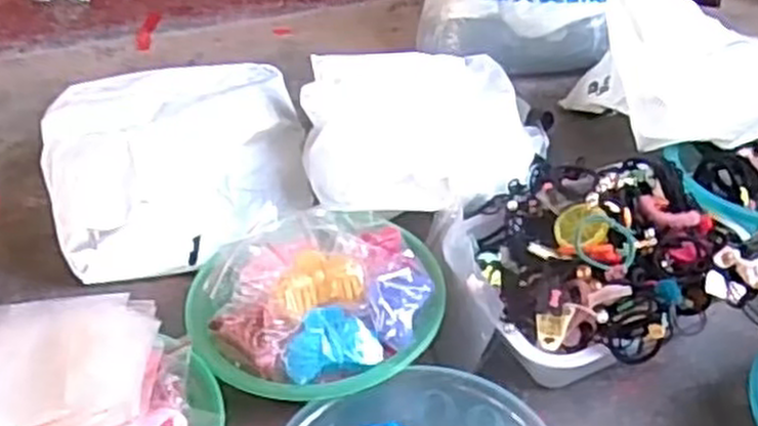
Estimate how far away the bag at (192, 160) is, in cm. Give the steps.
Opposite edges: (42, 173), (305, 173)
Actual size ≈ 30.5 cm
Size in pixels = 305 - 42 = 263 px
Focal length ≈ 820 px
Depth = focal length · actual size / size in pixels = 820 · 30.5 / 263 = 95.1 cm
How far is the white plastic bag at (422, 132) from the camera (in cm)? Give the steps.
Opposite edges: (306, 139), (544, 139)
Actual size ≈ 27.9 cm
Size in pixels = 544 - 306 = 238 px
Depth = focal length · actual size / size in pixels = 820 · 27.9 / 238 = 96.1 cm
